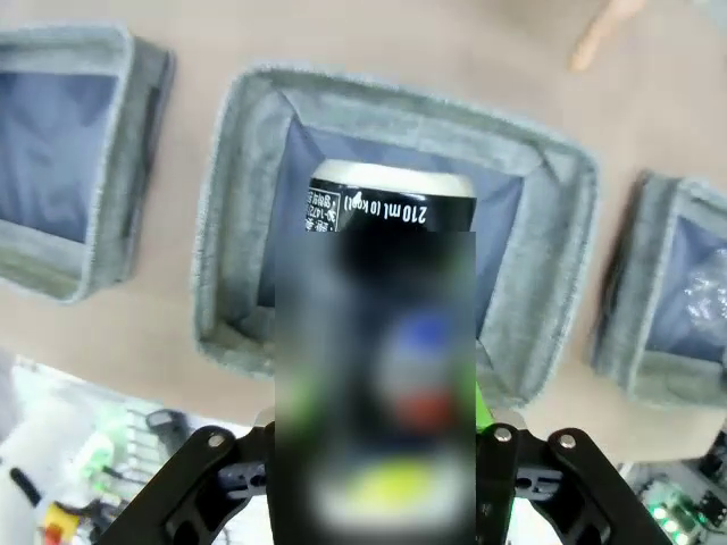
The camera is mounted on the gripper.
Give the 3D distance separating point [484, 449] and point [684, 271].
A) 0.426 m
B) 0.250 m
A
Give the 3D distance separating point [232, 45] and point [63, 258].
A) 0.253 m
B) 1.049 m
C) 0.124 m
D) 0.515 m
A
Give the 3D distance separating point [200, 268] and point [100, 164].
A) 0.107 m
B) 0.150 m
A
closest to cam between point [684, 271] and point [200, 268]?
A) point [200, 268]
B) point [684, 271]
A
